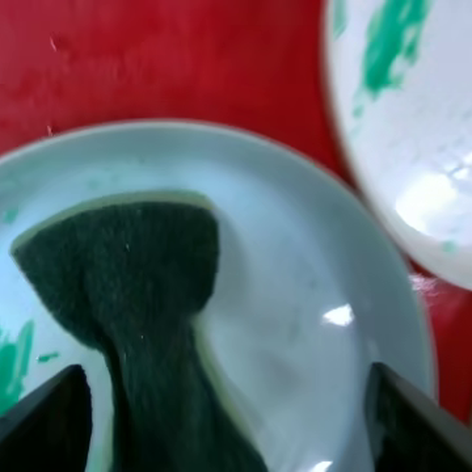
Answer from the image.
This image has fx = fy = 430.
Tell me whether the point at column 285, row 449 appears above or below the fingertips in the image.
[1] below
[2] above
1

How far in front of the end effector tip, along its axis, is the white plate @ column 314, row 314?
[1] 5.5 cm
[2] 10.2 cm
1

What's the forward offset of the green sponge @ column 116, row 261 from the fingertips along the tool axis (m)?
0.016 m

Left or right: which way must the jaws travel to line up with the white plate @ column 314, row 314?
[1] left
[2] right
2

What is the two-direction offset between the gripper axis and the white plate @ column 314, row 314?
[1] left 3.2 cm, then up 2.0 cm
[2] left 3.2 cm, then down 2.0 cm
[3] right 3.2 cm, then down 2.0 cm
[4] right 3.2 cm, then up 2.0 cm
3

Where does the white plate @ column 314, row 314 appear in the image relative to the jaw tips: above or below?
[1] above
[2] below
1

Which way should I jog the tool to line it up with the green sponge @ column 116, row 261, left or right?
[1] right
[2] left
2

